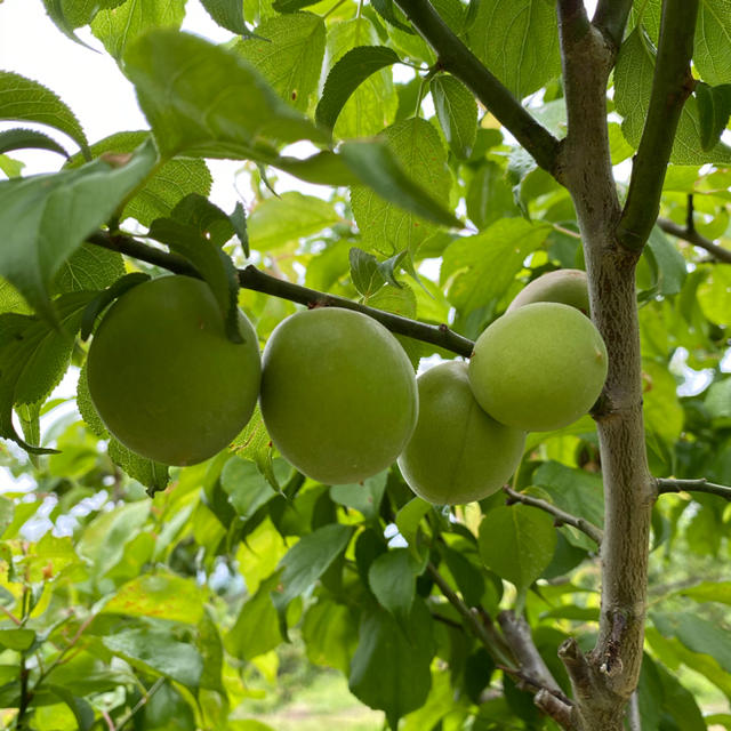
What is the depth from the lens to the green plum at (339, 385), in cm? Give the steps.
Edges: (339, 308), (339, 485)
Real size across the line of sight ≈ 4.0 cm
Apparent size = 485 - 308 = 177 px
Focal length ≈ 1140 px
Distance = focal length × real size / apparent size = 1140 × 4.0 / 177 = 25.8 cm
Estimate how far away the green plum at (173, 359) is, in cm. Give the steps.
Edges: (174, 275), (174, 467)
Real size across the line of sight ≈ 4.0 cm
Apparent size = 467 - 275 = 192 px
Distance = focal length × real size / apparent size = 1140 × 4.0 / 192 = 23.8 cm
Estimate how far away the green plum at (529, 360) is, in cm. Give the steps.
Edges: (468, 367), (608, 367)
Real size across the line of sight ≈ 3.3 cm
Apparent size = 608 - 468 = 140 px
Distance = focal length × real size / apparent size = 1140 × 3.3 / 140 = 26.9 cm
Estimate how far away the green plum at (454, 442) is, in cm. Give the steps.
Edges: (454, 360), (454, 505)
Real size across the line of sight ≈ 3.7 cm
Apparent size = 505 - 360 = 145 px
Distance = focal length × real size / apparent size = 1140 × 3.7 / 145 = 29.1 cm
